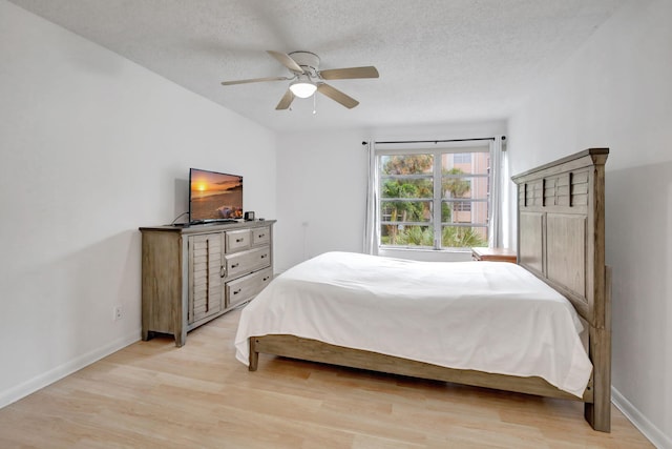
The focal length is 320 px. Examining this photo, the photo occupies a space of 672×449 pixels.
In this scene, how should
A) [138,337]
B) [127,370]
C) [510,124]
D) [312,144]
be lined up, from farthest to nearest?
[312,144] > [510,124] > [138,337] > [127,370]

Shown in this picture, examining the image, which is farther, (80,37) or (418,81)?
(418,81)

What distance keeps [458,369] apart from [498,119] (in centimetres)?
379

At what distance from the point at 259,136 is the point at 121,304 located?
10.2ft

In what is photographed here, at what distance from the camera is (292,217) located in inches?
214

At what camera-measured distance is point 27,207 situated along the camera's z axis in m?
2.06

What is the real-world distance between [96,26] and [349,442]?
3.16 m

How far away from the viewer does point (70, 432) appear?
171 centimetres

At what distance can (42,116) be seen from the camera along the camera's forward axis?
2.14m

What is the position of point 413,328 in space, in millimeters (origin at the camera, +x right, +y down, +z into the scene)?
(491, 661, 2004)

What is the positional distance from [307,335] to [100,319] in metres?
1.75

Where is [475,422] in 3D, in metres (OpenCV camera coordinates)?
(0.80, 1.13, 1.81)

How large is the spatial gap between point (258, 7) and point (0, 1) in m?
1.56

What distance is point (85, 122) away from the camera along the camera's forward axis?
2.42 m

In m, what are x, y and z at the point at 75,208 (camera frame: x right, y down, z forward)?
(-1.95, -0.12, 2.36)

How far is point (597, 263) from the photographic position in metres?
1.63

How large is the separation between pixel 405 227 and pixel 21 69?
4.49 m

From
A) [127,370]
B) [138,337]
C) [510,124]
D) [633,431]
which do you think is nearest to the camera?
[633,431]

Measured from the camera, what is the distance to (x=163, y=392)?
2078 mm

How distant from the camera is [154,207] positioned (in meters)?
3.10

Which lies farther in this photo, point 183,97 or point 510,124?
point 510,124

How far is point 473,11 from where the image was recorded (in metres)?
2.02
